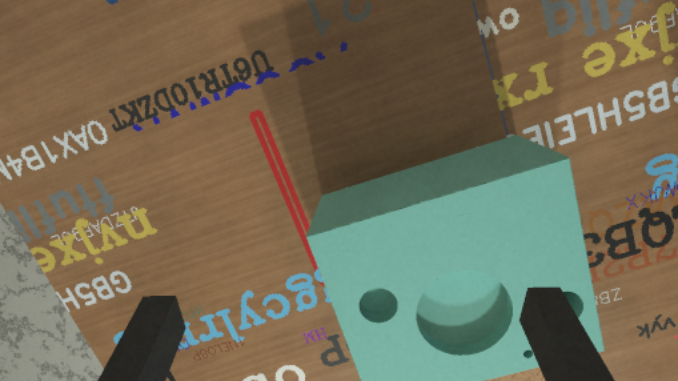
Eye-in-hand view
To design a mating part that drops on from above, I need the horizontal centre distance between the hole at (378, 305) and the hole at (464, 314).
Approximately 4.5 cm.
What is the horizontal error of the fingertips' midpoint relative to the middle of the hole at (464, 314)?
Approximately 8.1 cm.
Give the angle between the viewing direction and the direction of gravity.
Approximately 15°.
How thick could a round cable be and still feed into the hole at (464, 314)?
Approximately 5.0 cm.
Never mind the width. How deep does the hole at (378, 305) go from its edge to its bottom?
Approximately 1.0 cm.
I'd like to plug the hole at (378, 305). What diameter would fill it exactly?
Approximately 2.0 cm.
